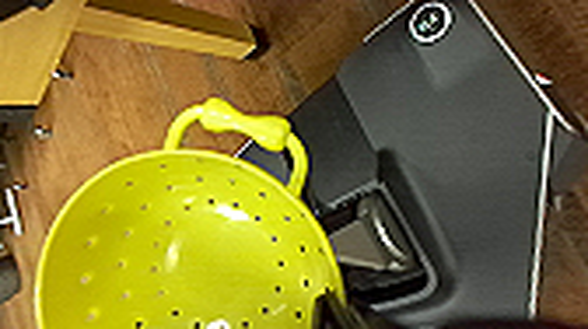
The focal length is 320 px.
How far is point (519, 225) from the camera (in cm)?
40.1
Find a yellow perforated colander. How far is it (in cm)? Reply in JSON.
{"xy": [187, 246], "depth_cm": 14.9}
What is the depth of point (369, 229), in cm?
42.7
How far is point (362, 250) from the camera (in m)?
0.411
